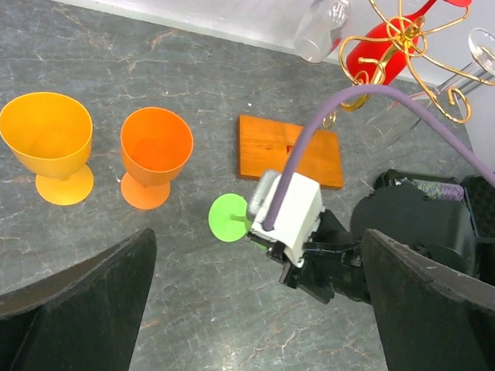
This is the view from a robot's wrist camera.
Input: Panning which way, left or right, would bring the yellow cup at <45, 120> through the centre of the view before it exits?
Output: Left.
Input: Is the yellow cup at <45, 120> inside a full-height crop that spans from the image's right edge to the gripper?
Output: No.
